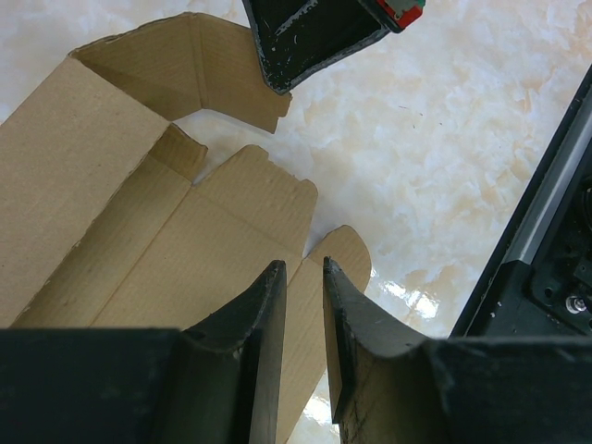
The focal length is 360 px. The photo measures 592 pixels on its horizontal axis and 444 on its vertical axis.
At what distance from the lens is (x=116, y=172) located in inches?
5.65

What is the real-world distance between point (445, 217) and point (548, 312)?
103 mm

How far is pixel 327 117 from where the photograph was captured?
0.277 metres

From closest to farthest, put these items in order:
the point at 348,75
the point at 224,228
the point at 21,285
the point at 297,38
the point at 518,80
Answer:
the point at 21,285, the point at 297,38, the point at 224,228, the point at 348,75, the point at 518,80

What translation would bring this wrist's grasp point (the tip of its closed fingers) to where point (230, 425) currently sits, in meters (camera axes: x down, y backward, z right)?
(0.013, 0.092, -0.012)

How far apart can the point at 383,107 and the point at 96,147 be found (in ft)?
0.706

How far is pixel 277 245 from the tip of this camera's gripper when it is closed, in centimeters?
10.0

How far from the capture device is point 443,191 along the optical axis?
0.280 metres

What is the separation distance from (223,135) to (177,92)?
5.9 cm

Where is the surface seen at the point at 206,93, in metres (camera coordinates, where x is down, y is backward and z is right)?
(-0.079, -0.221, -0.058)

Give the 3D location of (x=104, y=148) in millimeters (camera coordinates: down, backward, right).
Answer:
(-30, -143, -78)

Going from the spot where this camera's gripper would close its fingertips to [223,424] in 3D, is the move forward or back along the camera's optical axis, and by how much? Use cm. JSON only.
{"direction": "back", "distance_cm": 9.6}

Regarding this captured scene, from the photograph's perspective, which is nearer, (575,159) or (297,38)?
(297,38)

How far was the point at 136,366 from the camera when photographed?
0.032 m

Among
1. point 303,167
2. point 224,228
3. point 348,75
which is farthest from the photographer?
point 348,75

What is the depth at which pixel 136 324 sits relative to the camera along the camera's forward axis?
223mm

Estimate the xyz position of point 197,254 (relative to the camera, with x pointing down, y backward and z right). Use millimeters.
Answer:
(21, -238, -68)

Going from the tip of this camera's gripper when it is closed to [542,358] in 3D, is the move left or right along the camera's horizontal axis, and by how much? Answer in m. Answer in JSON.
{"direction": "right", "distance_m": 0.021}

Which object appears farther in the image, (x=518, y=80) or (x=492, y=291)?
(x=518, y=80)

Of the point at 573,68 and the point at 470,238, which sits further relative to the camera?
the point at 573,68

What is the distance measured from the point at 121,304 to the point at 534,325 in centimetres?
29.0

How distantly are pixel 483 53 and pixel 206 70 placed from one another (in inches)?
9.95

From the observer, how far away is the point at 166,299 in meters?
0.229

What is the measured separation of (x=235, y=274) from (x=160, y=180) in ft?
0.267

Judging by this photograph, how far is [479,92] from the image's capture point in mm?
306

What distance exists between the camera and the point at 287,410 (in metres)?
0.227

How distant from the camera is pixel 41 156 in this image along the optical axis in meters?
0.140
